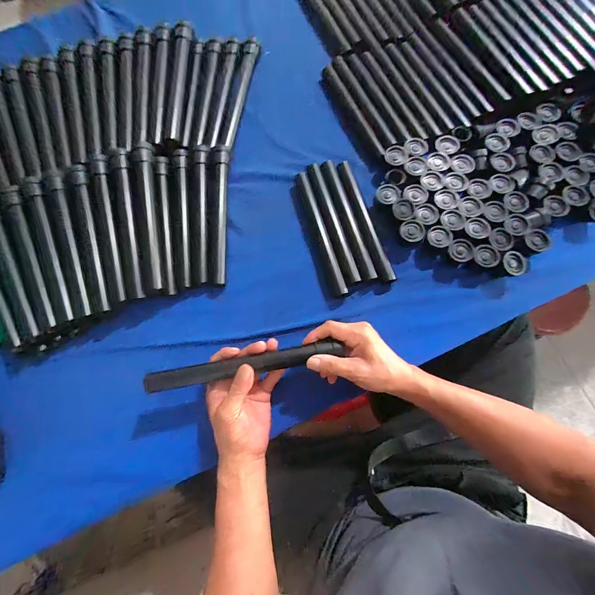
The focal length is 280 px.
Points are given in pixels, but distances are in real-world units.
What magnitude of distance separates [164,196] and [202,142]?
121 millimetres

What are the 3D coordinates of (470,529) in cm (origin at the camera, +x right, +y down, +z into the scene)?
(18.8, 25.3, 30.9)

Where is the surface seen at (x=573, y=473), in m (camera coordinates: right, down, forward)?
(0.281, 0.180, 0.288)

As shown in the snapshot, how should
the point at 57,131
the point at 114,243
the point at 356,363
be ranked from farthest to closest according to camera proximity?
the point at 57,131, the point at 114,243, the point at 356,363

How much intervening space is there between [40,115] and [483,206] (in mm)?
756

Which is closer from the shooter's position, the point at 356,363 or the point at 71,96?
the point at 356,363

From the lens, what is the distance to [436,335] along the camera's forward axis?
441mm

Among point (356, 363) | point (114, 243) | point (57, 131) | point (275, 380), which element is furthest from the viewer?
point (57, 131)

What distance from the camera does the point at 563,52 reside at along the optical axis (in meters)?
0.473

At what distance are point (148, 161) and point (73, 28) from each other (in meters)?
0.466

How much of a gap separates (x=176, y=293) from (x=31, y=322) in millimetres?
200

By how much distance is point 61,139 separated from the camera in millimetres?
485

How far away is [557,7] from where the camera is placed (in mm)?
499

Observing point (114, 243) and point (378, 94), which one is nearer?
point (114, 243)

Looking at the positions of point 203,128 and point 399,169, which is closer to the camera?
point 399,169

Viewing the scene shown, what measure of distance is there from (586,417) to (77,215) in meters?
1.595

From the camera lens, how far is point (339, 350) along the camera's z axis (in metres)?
0.353

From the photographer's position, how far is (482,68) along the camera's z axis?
49.0 centimetres

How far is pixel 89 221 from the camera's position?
437 millimetres

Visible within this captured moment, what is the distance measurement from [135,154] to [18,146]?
0.221 m

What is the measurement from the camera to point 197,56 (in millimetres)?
532

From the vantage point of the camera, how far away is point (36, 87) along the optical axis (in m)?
0.505

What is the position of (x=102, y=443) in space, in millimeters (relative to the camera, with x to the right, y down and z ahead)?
(-339, 254, 493)
